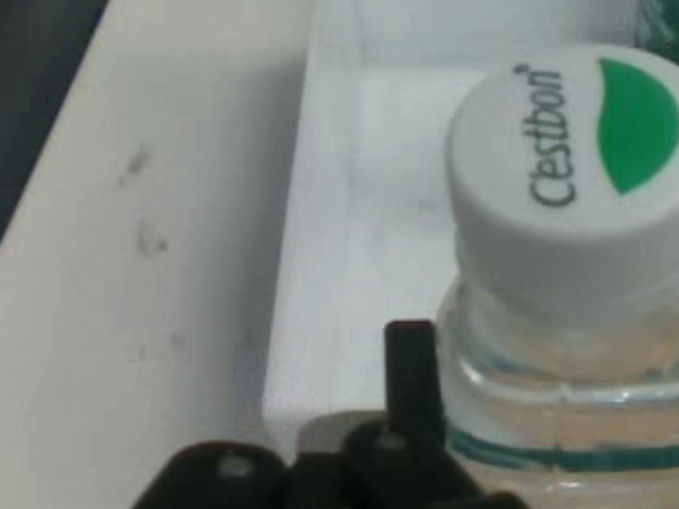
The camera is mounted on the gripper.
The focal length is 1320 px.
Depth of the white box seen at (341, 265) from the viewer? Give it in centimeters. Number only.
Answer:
48.2
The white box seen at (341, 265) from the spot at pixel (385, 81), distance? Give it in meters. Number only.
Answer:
0.086
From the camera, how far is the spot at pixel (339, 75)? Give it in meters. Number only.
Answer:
0.481
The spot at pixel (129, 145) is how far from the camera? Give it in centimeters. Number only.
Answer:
53.4
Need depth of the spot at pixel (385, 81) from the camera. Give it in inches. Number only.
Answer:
20.6
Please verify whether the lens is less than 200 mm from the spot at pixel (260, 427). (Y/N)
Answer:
N
